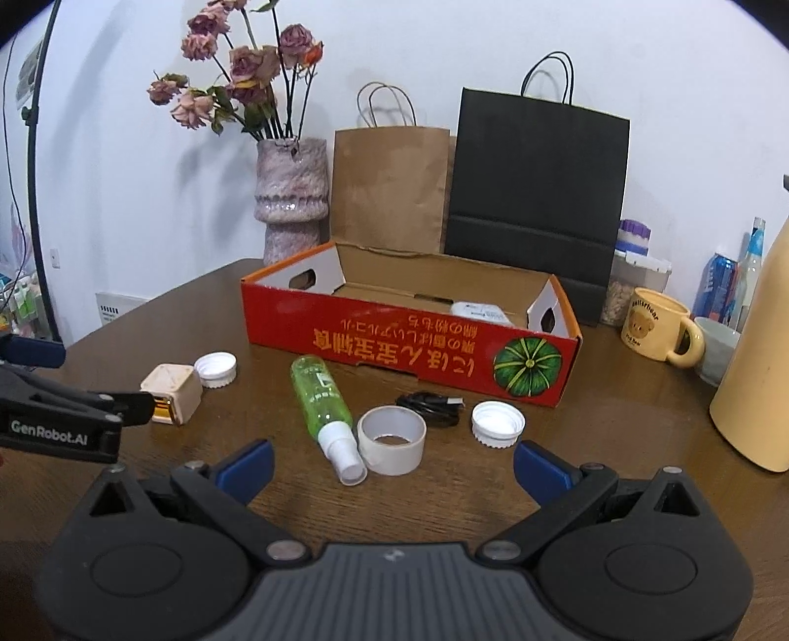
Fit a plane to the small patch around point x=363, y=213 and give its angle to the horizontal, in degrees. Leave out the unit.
85
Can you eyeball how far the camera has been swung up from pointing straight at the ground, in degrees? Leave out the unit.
67
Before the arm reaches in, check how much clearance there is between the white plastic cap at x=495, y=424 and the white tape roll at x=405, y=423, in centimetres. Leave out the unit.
4.4
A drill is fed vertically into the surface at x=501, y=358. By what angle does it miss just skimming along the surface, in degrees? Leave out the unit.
2
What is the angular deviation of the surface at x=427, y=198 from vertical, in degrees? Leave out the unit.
10
